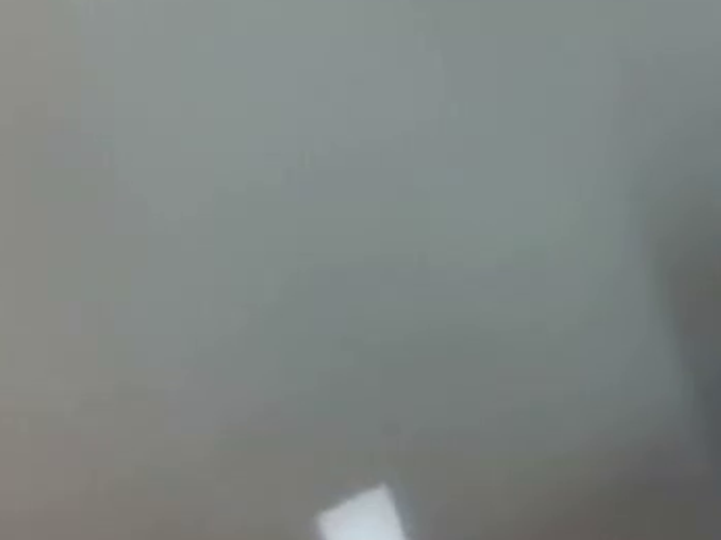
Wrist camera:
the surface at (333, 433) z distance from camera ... 13.4 cm.
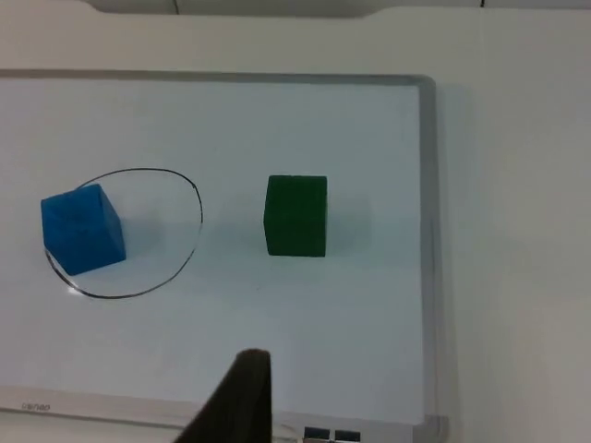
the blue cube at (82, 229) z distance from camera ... 44.1 cm.
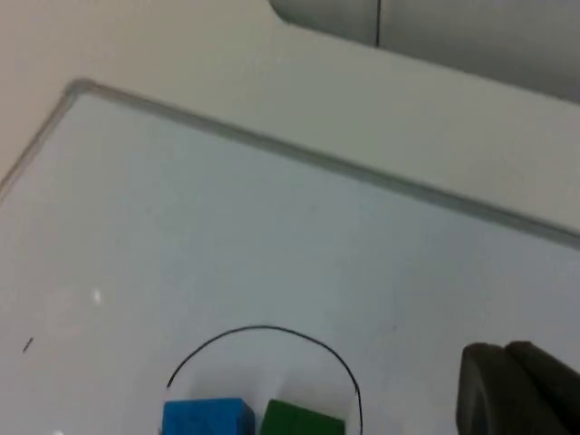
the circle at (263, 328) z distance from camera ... 42.0 cm.
